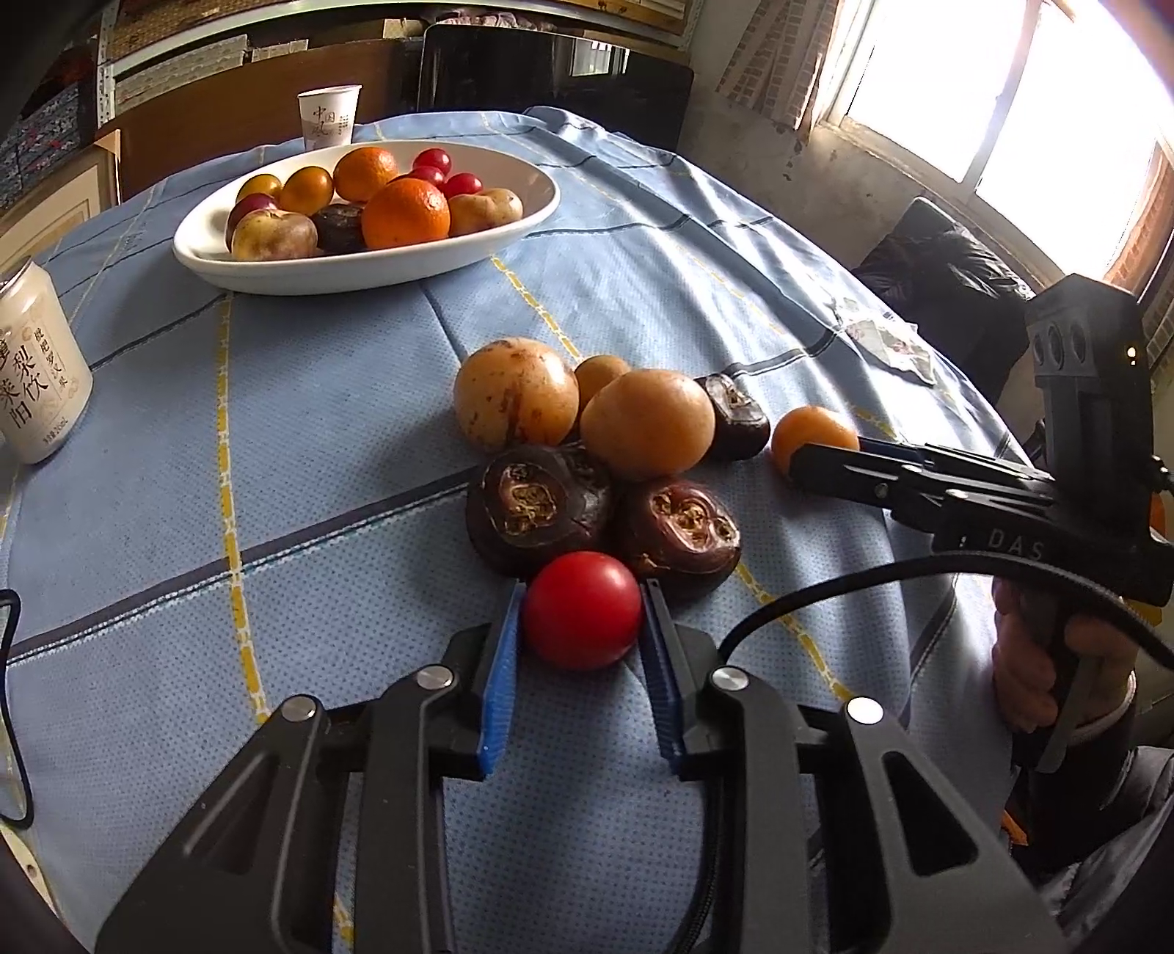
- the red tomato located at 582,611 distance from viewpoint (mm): 105
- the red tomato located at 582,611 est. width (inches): 1.2
